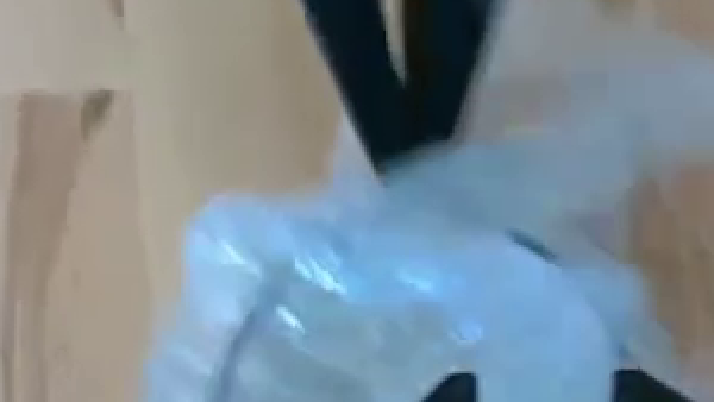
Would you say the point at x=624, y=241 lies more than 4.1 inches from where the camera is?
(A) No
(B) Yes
B
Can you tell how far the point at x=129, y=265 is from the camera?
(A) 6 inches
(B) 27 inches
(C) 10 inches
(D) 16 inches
C
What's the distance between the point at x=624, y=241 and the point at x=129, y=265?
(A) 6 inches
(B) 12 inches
A
